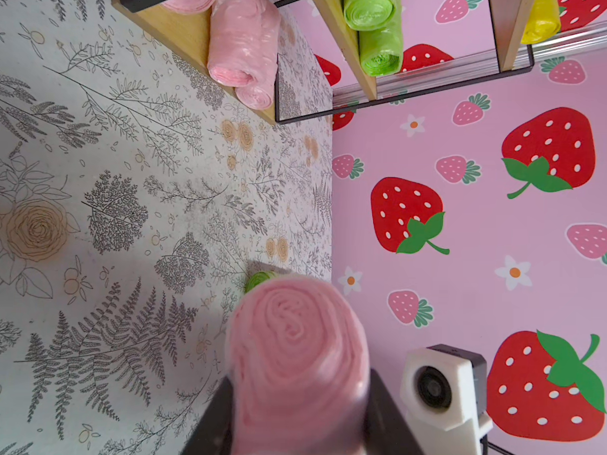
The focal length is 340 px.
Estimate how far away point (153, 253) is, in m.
0.30
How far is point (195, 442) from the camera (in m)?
0.07
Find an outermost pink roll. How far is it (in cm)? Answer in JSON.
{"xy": [297, 353], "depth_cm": 8.0}
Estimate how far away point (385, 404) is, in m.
0.08
